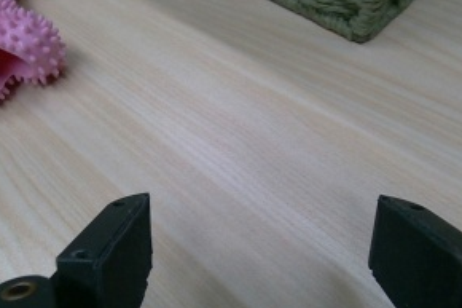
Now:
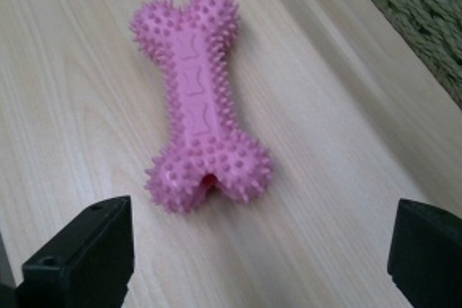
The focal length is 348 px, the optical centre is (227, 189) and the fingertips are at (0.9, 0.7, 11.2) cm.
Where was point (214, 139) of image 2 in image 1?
out of view
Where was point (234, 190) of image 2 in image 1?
[25, 58]
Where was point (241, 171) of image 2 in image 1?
[28, 42]
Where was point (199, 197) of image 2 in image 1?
out of view
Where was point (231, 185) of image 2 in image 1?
[20, 54]
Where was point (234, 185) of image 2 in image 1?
[24, 55]
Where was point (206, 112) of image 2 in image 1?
out of view
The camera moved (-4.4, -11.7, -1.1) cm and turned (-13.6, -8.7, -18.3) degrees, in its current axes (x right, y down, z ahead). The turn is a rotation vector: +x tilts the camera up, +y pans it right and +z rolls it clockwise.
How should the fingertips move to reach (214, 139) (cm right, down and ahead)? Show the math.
Same point in image 1: out of view, so can't triangulate
Depth by eye ≈ 15.2 cm
Right of the camera = (x - centre x) * depth / focal length = (214 - 227) * 15.2 / 348 = -0.6 cm
Down from the camera = (y - centre y) * depth / focal length = (139 - 189) * 15.2 / 348 = -2.2 cm
Offset = (right, down, depth) - fingertips = (-0.6, -2.2, 15.2) - (0.9, 0.7, 11.2) = (-1.5, -2.9, 4.0) cm
Between the fingers? no
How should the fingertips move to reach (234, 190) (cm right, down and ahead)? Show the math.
Same point in image 1: (25, 58)
Lens distortion: small
With the camera's turn undone = (25, 58) rotated by (13.6, 8.7, 18.3) degrees = (133, -90)
Parallax in y = -90 - 190 = -280 px
Pixels from centre = -90 - 189 = -279 px
Depth = (focal length * move down - pixels from centre * move ahead) / parallax = (348 * (-11.7) - (-279) * (-1.1)) / (-280) = (-4071.6 - 306.9) / (-280) = -4378.5 / (-280) = 15.6 cm
Right of the camera = (x - centre x) * depth / focal length = (234 - 227) * 15.6 / 348 = 0.3 cm
Down from the camera = (y - centre y) * depth / focal length = (190 - 189) * 15.6 / 348 = 0.0 cm
Offset = (right, down, depth) - fingertips = (0.3, 0.0, 15.6) - (0.9, 0.7, 11.2) = (-0.6, -0.7, 4.4) cm
Between the fingers? no
